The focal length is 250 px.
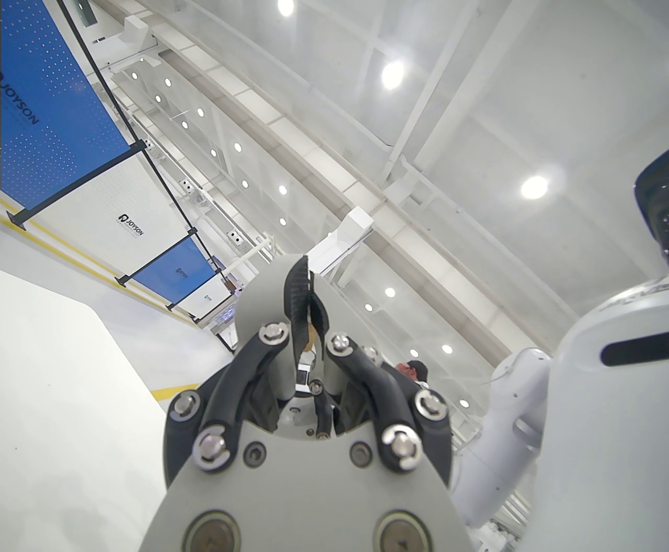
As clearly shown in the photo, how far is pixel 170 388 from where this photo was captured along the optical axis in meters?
2.250

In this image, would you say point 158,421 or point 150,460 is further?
point 158,421

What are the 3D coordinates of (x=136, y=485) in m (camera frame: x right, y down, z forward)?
(-0.252, 0.288, 0.322)

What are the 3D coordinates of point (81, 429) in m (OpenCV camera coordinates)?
(-0.319, 0.204, 0.311)

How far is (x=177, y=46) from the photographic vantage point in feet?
17.594

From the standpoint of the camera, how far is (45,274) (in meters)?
1.624

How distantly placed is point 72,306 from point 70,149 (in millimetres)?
1996

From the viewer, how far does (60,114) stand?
4.849 ft

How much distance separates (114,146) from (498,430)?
2.784 metres

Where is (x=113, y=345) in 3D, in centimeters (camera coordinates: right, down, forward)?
(-47.1, 15.4, 55.7)

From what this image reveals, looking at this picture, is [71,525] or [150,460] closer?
[71,525]

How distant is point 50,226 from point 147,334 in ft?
4.327

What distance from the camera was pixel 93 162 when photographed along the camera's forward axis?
187.1cm

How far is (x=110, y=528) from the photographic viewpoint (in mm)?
240

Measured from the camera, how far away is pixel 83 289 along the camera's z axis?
202.3 cm

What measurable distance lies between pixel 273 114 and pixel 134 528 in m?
6.024

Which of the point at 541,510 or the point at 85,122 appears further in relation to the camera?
the point at 85,122

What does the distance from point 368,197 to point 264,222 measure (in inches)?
147.24

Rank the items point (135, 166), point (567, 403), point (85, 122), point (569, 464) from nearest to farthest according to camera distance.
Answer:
point (569, 464) → point (567, 403) → point (85, 122) → point (135, 166)

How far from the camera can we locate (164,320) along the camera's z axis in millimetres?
3569

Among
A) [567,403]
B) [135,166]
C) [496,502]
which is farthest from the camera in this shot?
[135,166]

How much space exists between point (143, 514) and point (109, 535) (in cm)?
6.8

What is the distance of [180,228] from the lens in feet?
10.383
